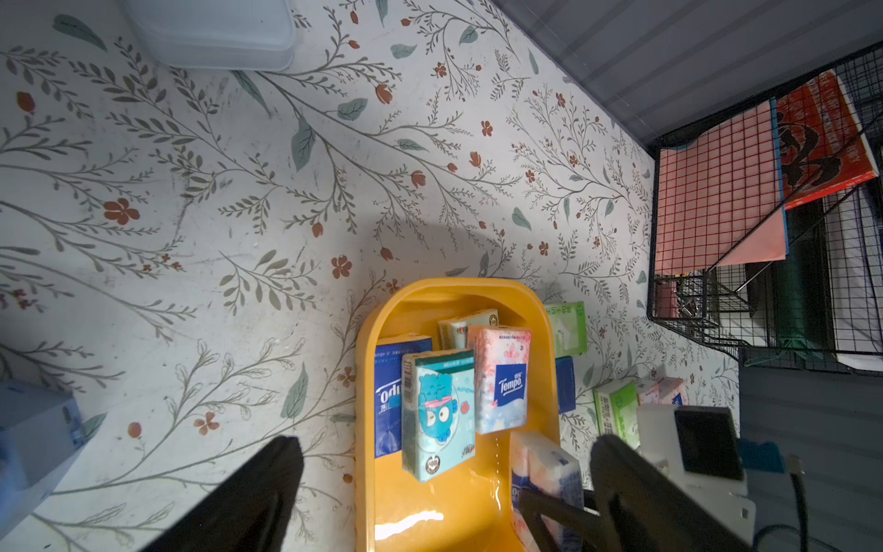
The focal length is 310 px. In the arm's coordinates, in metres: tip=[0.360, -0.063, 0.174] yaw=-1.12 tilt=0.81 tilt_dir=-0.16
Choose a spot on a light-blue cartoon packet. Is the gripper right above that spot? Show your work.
Light-blue cartoon packet: pixel (437, 410)
Spot straight below the gripper: (332, 382)
Offset right in the image ≈ 0.056 m
Offset up in the image ≈ -0.014 m
Image right, in the arm's axes = (cos(yaw), sin(yaw)) = (cos(-1.12), sin(-1.12)) = (0.436, -0.900)
Image up, in the arm's axes = (-sin(yaw), cos(yaw)) = (0.900, 0.436)
Move = offset right × image right + offset up × image up = 0.056 × (0.436, -0.900) + (-0.014) × (0.900, 0.436) = (0.012, -0.057) m
Goal = tip + move = (0.360, -0.063) + (0.012, -0.057) = (0.372, -0.120) m
Distance to move = √(0.012² + (-0.057)²) = 0.058 m
Lined up (within 0.02 m)? 0.058 ≥ 0.02, so no
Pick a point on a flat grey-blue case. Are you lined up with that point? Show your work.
Flat grey-blue case: pixel (214, 32)
Spot straight below the gripper: (332, 382)
Offset right in the image ≈ -0.086 m
Offset up in the image ≈ 0.198 m
Image right, in the arm's axes = (cos(yaw), sin(yaw)) = (cos(-1.12), sin(-1.12)) = (0.436, -0.900)
Image up, in the arm's axes = (-sin(yaw), cos(yaw)) = (0.900, 0.436)
Move = offset right × image right + offset up × image up = -0.086 × (0.436, -0.900) + 0.198 × (0.900, 0.436) = (0.141, 0.164) m
Goal = tip + move = (0.360, -0.063) + (0.141, 0.164) = (0.501, 0.101) m
Distance to move = √(0.141² + 0.164²) = 0.216 m
Lined up (within 0.02 m)? 0.216 ≥ 0.02, so no
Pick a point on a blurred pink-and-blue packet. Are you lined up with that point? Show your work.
Blurred pink-and-blue packet: pixel (545, 469)
Spot straight below the gripper: (332, 382)
Offset right in the image ≈ 0.134 m
Offset up in the image ≈ -0.056 m
Image right, in the arm's axes = (cos(yaw), sin(yaw)) = (cos(-1.12), sin(-1.12)) = (0.436, -0.900)
Image up, in the arm's axes = (-sin(yaw), cos(yaw)) = (0.900, 0.436)
Move = offset right × image right + offset up × image up = 0.134 × (0.436, -0.900) + (-0.056) × (0.900, 0.436) = (0.008, -0.145) m
Goal = tip + move = (0.360, -0.063) + (0.008, -0.145) = (0.368, -0.208) m
Distance to move = √(0.008² + (-0.145)²) = 0.145 m
Lined up (within 0.02 m)? 0.145 ≥ 0.02, so no
